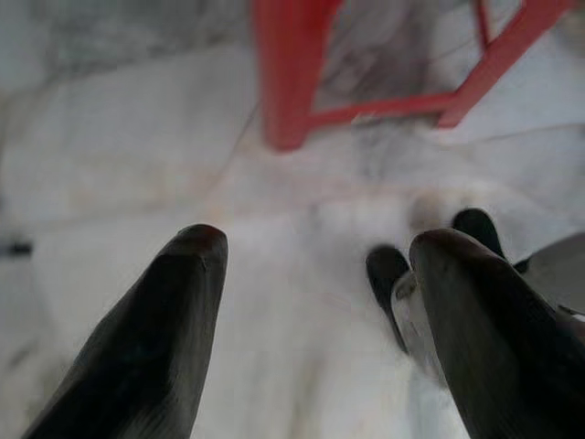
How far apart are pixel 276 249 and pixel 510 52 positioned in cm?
42.7

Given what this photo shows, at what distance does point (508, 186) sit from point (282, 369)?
49.5 centimetres

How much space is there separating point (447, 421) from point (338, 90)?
1.956 feet

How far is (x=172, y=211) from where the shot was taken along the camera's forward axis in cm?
64.4

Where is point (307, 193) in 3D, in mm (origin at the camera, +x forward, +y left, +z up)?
(634, -20, 45)

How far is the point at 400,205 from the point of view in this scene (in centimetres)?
63.0

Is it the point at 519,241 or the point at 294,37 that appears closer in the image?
the point at 294,37

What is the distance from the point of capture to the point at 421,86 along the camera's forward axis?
2.044ft

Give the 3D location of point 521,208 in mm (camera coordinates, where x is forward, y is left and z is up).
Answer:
(624, -384, 18)

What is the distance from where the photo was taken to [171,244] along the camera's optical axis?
0.085 m

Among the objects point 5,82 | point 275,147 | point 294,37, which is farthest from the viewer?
point 5,82

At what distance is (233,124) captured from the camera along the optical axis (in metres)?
0.637

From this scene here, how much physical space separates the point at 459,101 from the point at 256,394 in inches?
22.22

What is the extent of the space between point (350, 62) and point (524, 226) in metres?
0.407

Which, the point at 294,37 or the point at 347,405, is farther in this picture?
the point at 347,405

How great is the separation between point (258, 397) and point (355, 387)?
0.168m

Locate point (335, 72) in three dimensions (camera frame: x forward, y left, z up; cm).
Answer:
(62.4, -6.8, 24.9)

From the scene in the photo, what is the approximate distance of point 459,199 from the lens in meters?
0.626

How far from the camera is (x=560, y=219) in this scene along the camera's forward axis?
622mm

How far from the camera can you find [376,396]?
0.633 m

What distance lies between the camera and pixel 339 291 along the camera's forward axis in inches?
24.88

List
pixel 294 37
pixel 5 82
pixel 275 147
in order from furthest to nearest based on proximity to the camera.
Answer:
1. pixel 5 82
2. pixel 275 147
3. pixel 294 37
